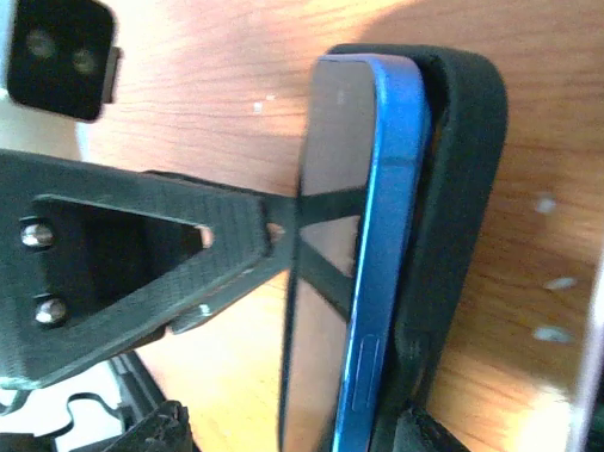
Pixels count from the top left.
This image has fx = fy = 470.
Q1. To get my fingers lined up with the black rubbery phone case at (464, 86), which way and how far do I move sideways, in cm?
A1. Right 2.8cm

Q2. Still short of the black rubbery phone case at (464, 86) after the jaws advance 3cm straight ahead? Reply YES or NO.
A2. NO

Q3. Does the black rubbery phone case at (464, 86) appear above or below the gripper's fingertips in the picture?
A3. Above

